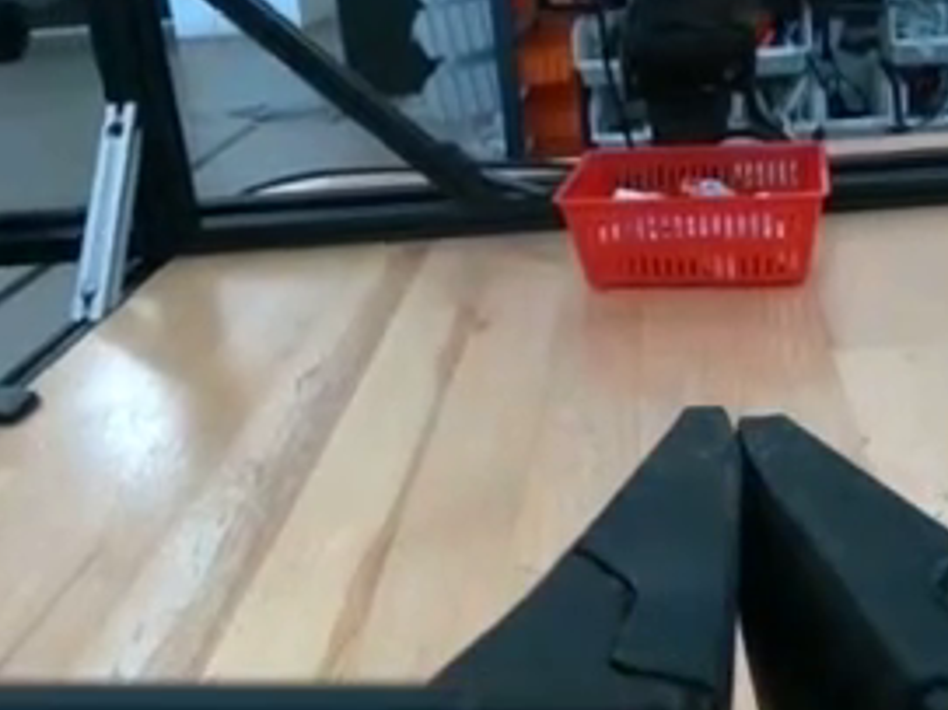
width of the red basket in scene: 5.8 inches
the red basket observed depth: 25.4 inches
